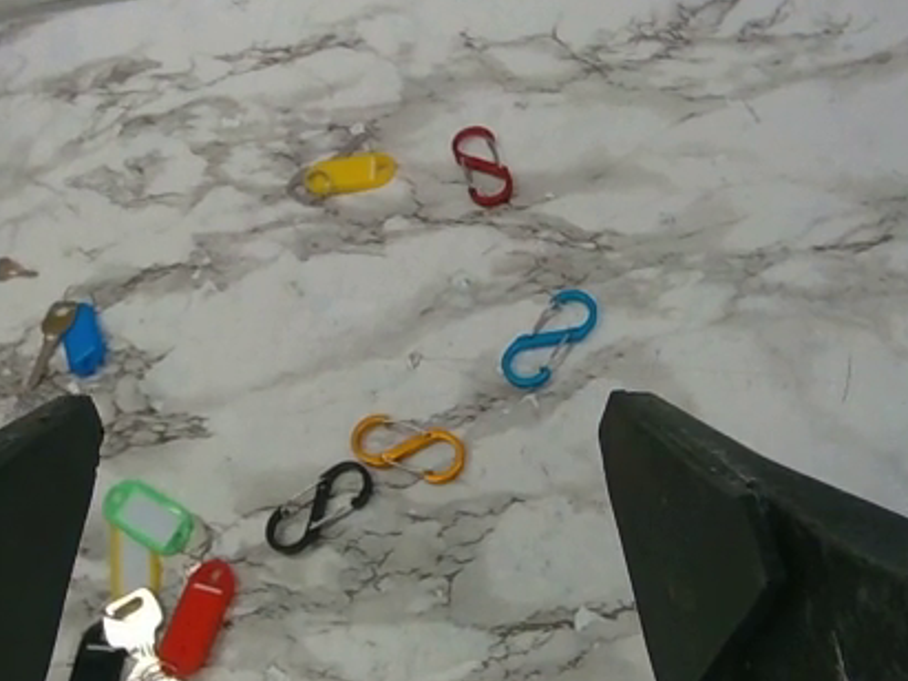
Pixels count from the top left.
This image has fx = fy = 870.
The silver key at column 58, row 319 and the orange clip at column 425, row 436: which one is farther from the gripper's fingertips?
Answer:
The silver key.
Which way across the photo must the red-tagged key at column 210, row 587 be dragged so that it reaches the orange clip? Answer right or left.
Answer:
Right.
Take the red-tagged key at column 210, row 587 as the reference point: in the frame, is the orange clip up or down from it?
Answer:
Up.
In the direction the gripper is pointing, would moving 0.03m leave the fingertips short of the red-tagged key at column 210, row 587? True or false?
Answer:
True.
